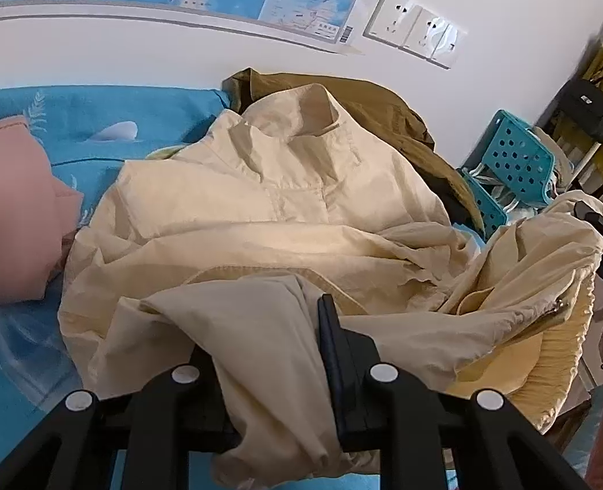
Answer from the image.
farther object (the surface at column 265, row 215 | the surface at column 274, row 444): surface at column 265, row 215
